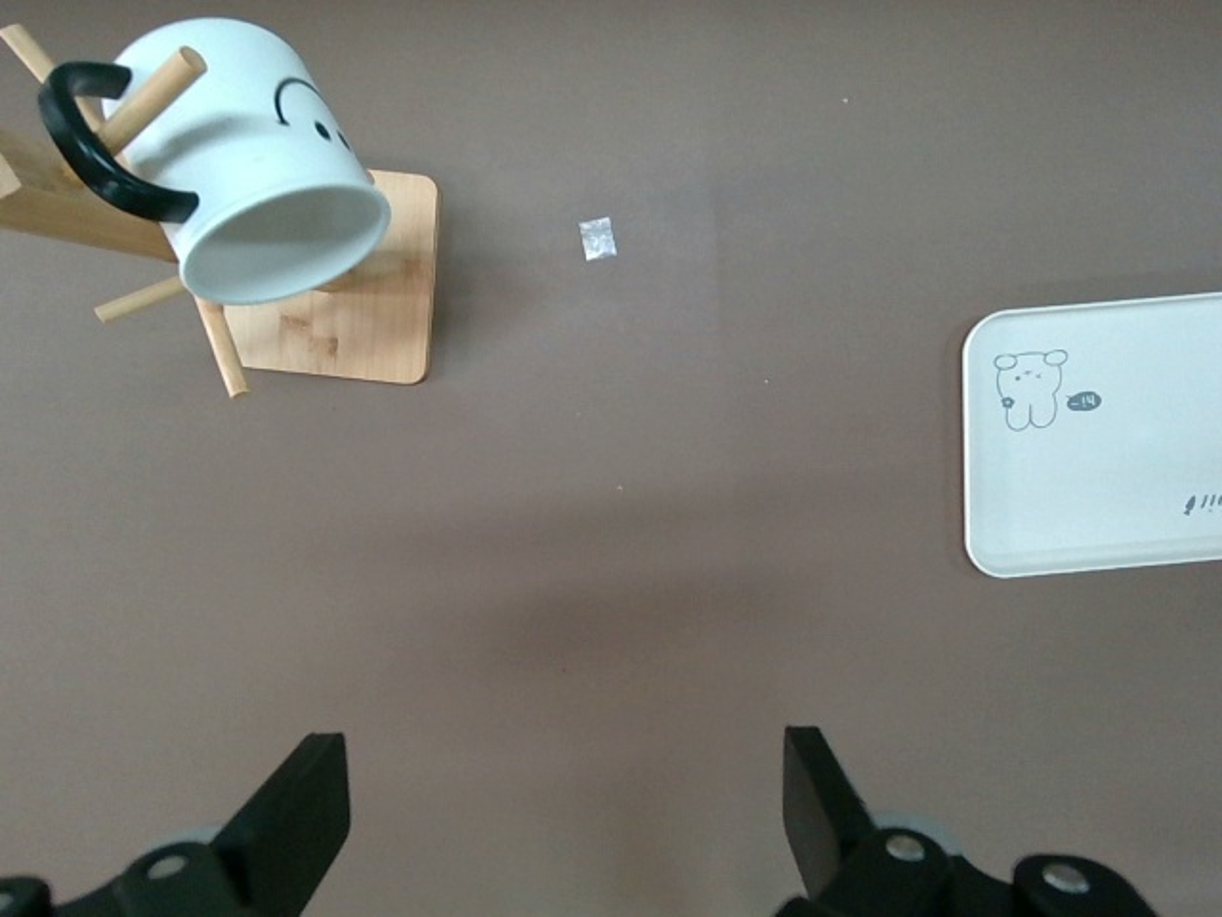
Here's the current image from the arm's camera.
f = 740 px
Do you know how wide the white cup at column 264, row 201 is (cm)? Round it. The white cup at column 264, row 201: about 9cm.
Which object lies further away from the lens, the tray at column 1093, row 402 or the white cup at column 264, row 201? the tray
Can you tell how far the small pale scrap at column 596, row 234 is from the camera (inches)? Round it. It's roughly 23in from the lens.
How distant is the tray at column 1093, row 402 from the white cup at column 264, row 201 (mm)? About 611mm.
